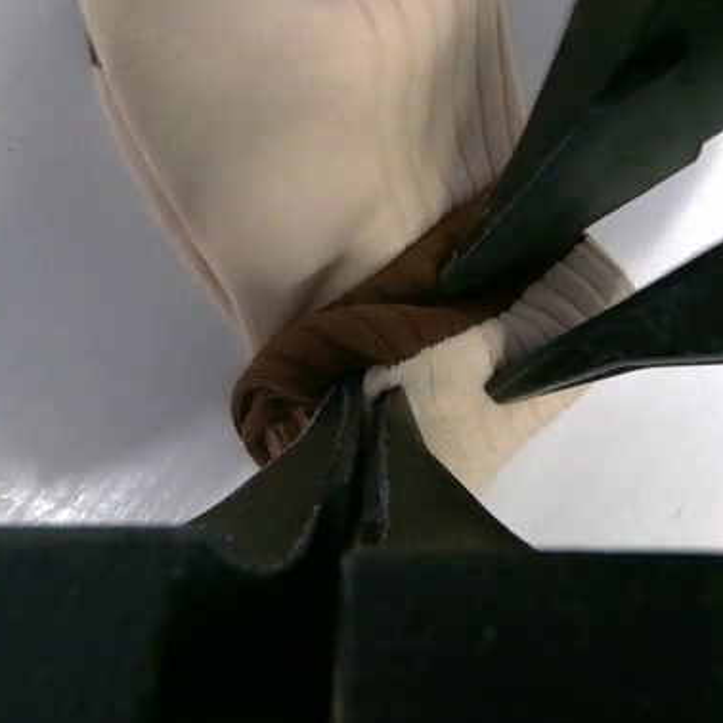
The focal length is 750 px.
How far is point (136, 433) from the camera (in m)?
0.151
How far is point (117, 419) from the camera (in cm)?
14.8
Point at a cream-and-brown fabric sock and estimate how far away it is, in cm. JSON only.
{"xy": [293, 8], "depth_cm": 13.7}
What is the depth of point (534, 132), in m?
0.125
